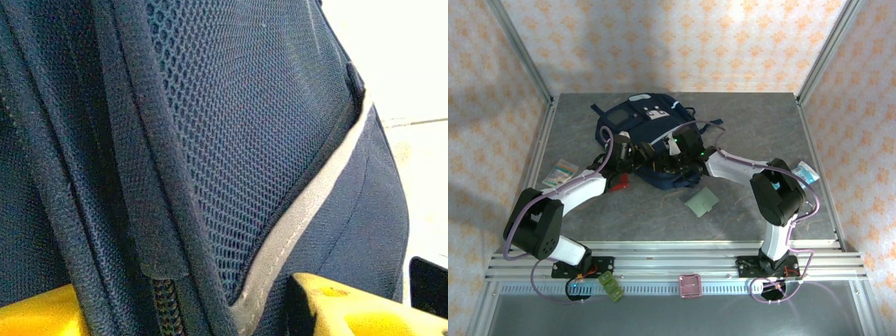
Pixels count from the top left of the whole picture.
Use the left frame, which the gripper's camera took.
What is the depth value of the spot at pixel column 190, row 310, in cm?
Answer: 7.0 centimeters
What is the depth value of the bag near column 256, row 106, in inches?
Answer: 3.6 inches
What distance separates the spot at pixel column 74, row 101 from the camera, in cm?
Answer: 6.3 centimeters
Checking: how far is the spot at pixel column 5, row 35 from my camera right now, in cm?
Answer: 5.5 centimeters
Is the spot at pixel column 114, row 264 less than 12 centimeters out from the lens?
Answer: yes
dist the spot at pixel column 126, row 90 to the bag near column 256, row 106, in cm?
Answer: 4.0 centimeters
